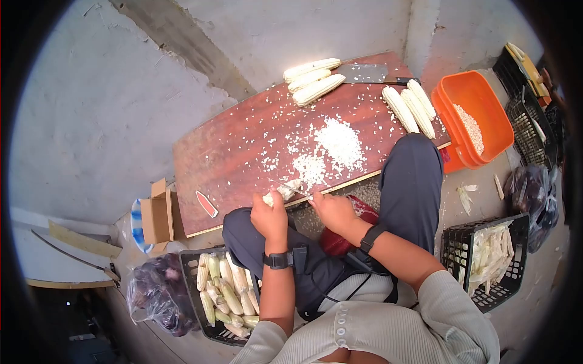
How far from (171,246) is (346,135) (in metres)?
1.168

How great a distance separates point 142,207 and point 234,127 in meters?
0.739

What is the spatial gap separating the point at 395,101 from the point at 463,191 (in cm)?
59.5

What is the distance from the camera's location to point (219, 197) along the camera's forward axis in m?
0.579

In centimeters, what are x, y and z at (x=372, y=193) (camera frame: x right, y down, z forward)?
(33.6, 4.3, 72.7)

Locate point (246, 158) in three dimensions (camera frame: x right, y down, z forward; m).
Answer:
(-0.141, -0.078, 0.568)

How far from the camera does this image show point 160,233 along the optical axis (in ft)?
2.545

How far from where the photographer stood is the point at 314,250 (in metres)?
0.488

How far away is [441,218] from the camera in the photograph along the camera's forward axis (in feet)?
2.056

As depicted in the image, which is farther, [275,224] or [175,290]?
[175,290]

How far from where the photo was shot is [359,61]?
1.695 ft

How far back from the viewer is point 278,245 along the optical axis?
0.380 m

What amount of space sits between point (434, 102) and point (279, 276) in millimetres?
689

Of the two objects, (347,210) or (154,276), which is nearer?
(347,210)

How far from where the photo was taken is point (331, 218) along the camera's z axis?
38.9 centimetres

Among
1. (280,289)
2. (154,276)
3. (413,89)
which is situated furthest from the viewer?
(154,276)

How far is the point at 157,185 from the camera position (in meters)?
0.820

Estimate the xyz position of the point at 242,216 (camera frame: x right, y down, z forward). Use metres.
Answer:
(-0.120, 0.082, 0.442)

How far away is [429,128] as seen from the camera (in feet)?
1.364

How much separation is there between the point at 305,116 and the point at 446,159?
54.0cm

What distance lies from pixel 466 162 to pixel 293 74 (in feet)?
2.105

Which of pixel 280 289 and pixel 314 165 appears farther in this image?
pixel 314 165

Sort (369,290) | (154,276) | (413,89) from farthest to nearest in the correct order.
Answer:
1. (154,276)
2. (413,89)
3. (369,290)
